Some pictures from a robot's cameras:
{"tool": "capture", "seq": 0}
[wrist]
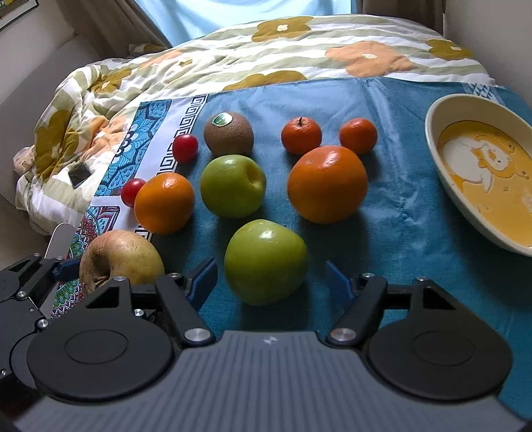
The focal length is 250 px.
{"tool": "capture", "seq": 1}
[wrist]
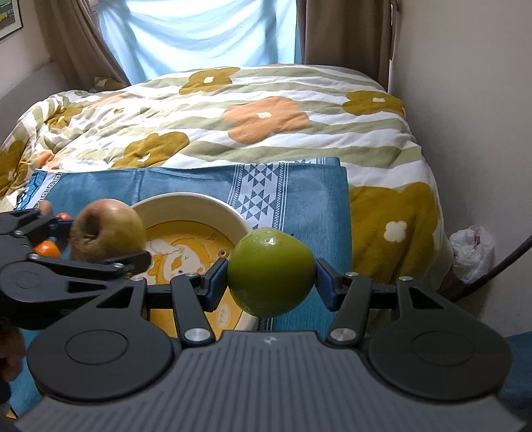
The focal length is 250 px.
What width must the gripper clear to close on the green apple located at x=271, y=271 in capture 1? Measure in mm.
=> ~47 mm
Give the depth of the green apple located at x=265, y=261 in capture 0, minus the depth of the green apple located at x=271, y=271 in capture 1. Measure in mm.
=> 23 mm
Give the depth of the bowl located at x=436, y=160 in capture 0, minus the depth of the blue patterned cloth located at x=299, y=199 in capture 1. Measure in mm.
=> -119 mm
